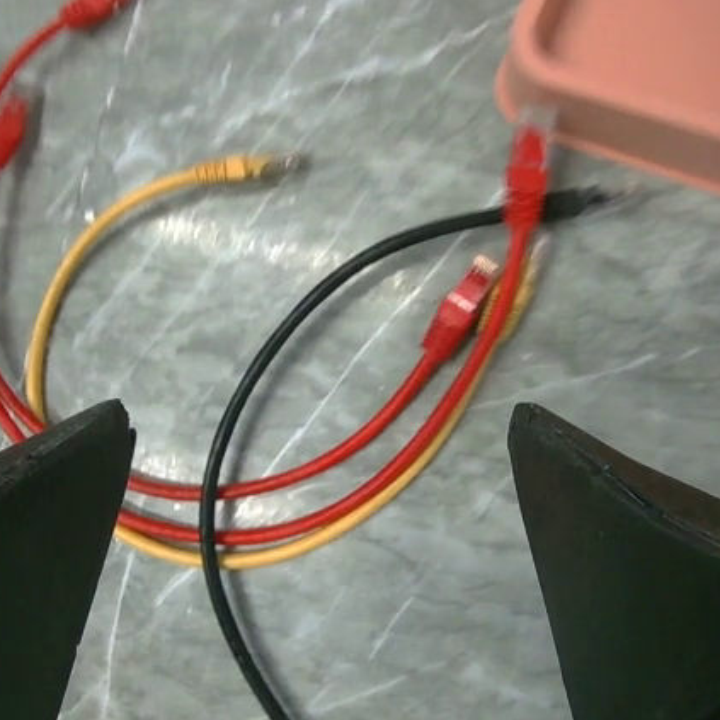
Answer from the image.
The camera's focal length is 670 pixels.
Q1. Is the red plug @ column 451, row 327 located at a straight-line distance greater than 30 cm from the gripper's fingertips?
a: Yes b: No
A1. b

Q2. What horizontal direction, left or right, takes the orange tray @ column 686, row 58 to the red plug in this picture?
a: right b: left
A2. b

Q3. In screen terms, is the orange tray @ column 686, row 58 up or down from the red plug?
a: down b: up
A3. b

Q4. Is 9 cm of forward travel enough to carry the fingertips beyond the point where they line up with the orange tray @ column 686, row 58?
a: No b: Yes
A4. a

